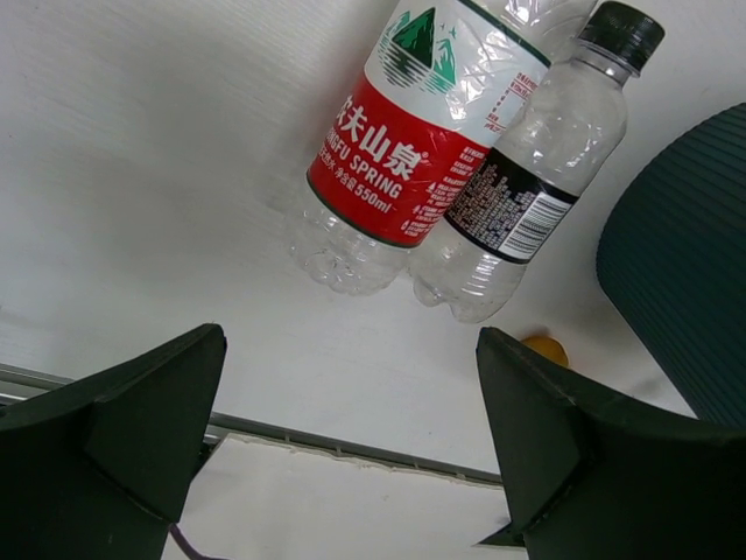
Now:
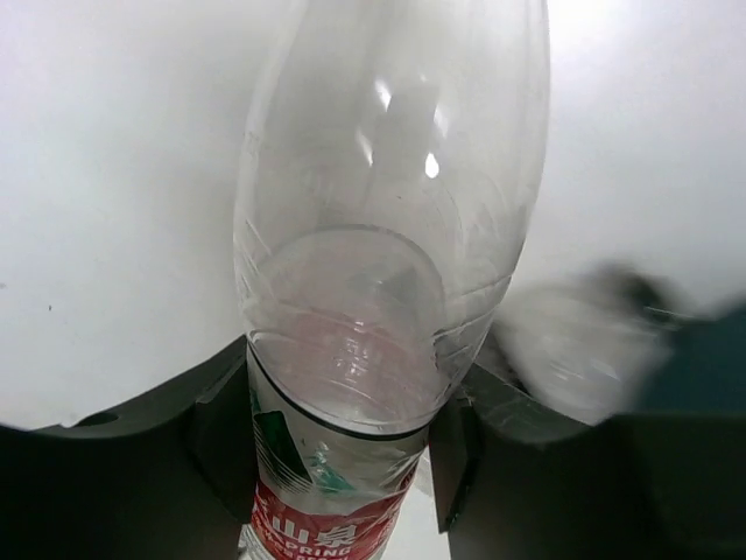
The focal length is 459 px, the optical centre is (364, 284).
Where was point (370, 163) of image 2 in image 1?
out of view
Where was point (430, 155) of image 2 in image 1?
out of view
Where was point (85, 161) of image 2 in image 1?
out of view
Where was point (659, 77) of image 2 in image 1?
out of view
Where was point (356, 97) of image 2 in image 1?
out of view
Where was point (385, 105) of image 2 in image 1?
out of view
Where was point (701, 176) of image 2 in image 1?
out of view
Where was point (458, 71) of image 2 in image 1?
out of view
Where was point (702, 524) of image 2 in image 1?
on the gripper
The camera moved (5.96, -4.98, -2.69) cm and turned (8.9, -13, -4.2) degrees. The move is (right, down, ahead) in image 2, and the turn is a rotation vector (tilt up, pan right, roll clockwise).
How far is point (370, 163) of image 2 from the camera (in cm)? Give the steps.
In image 1: out of view, so can't triangulate
Depth ≈ 21.7 cm
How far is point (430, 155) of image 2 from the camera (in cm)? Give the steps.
In image 1: out of view, so can't triangulate
Depth ≈ 21.4 cm
